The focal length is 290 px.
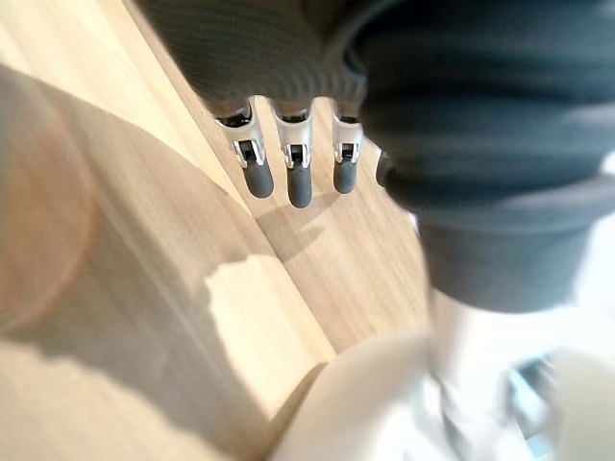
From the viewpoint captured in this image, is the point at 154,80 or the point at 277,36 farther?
the point at 154,80

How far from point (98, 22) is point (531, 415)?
0.615 ft

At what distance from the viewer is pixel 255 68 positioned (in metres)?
0.064

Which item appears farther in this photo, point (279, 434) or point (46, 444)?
point (279, 434)

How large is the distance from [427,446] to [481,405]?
2.8 centimetres

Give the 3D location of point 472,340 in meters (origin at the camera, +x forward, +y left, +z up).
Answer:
(0.063, -0.034, -0.022)

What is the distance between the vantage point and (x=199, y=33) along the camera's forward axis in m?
0.055

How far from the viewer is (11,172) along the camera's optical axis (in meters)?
0.067

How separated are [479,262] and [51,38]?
4.79 inches

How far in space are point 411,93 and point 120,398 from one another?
9.5cm

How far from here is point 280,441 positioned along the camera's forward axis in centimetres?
10.1

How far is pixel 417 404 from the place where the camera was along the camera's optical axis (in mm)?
95

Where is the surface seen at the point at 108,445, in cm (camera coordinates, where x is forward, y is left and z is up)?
(6.7, 4.9, -4.8)

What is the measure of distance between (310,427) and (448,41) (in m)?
0.114

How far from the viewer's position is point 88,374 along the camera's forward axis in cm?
6.9

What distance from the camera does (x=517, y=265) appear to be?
53 mm

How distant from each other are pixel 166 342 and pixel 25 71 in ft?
0.260

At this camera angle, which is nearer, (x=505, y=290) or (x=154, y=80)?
(x=505, y=290)

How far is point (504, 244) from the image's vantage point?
0.172 ft

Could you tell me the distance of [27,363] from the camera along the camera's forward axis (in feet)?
0.203

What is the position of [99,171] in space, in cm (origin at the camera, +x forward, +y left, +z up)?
(8.1, 6.0, 1.9)
